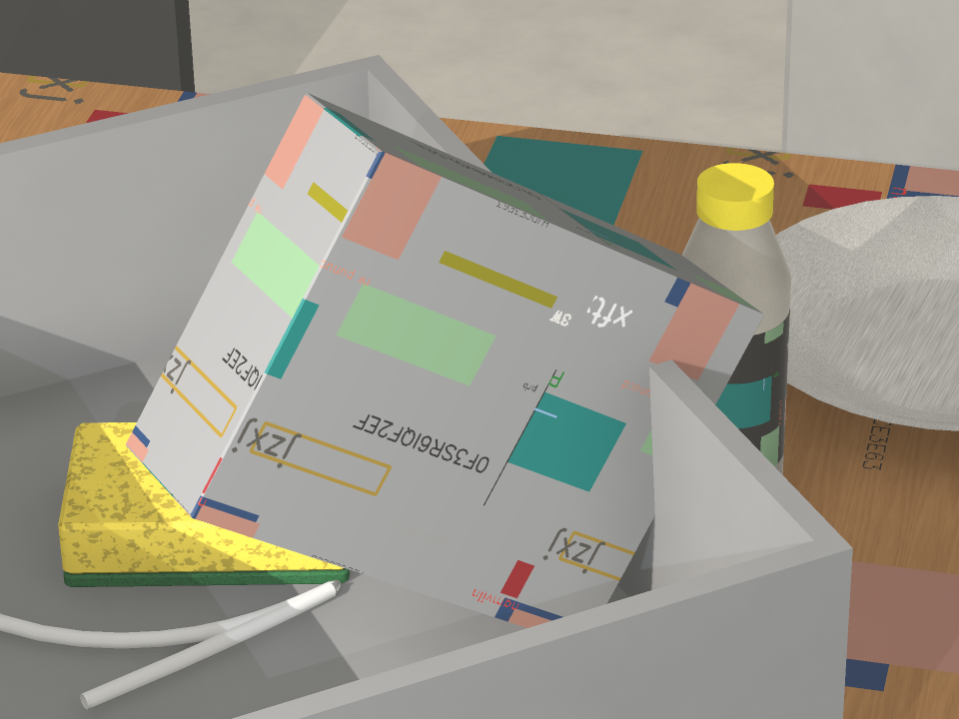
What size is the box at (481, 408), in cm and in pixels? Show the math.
Real size ≈ 19.1 cm
Opposite edges: (213, 272), (654, 497)
Size in pixels = √((654 − 213)² + (497 − 272)²) = 495 px
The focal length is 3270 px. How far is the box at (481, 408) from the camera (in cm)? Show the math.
Distance = focal length × real size ÷ size in pixels = 3270 × 19.1 ÷ 495 = 126.2 cm
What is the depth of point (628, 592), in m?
1.284
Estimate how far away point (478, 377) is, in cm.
117.5
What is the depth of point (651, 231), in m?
1.523
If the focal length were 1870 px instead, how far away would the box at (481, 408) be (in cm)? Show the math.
Distance = focal length × real size ÷ size in pixels = 1870 × 19.1 ÷ 495 = 72.2 cm
